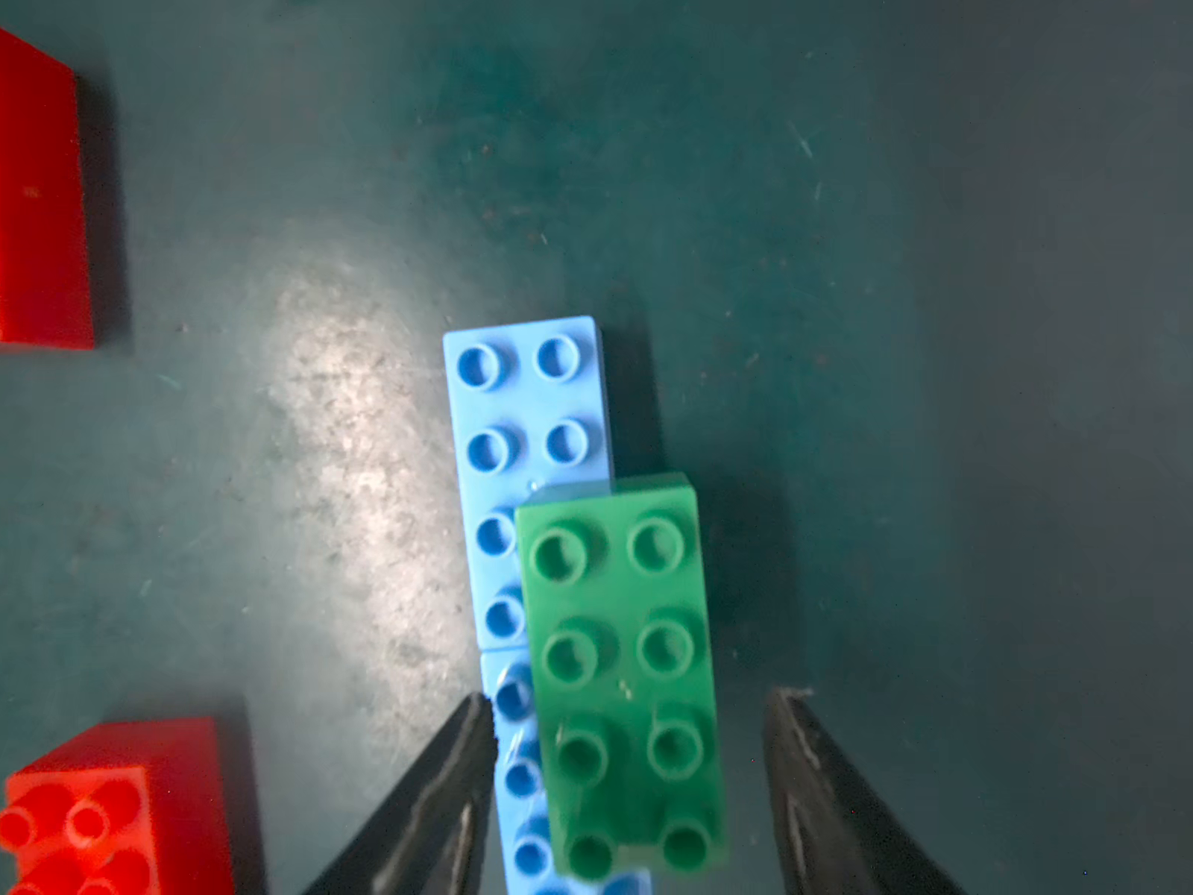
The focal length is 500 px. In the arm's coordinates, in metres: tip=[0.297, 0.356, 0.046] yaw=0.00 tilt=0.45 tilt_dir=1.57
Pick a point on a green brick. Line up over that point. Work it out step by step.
Green brick: pixel (620, 665)
Where the gripper would land: (612, 728)
Error right in the image ≈ 0.001 m
Error up in the image ≈ 0.014 m
Image right, in the arm's axes = (cos(yaw), sin(yaw)) = (cos(0.00), sin(0.00)) = (1.000, 0.000)
Image up, in the arm's axes = (-sin(yaw), cos(yaw)) = (0.000, 1.000)
Move = error right × image right + error up × image up = 0.001 × (1.000, 0.000) + 0.014 × (0.000, 1.000) = (0.001, 0.014) m
New position = tip + move = (0.297, 0.356) + (0.001, 0.014) = (0.298, 0.370) m
Length of the move = √(0.001² + 0.014²) = 0.014 m
Lined up to begin with (within 0.02 m)? 0.014 < 0.02, so yes
